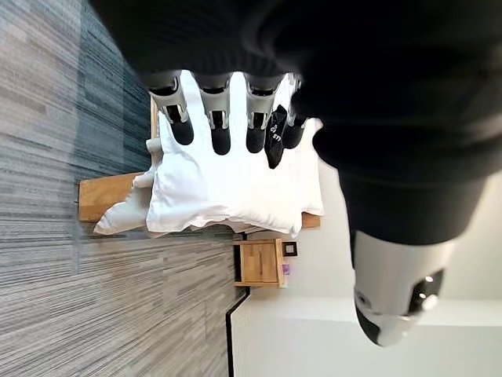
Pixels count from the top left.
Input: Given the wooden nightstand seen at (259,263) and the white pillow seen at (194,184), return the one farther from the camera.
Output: The wooden nightstand.
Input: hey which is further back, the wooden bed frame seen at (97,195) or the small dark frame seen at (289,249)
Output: The small dark frame.
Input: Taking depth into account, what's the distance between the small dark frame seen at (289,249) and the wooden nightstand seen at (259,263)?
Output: 11.4 inches.
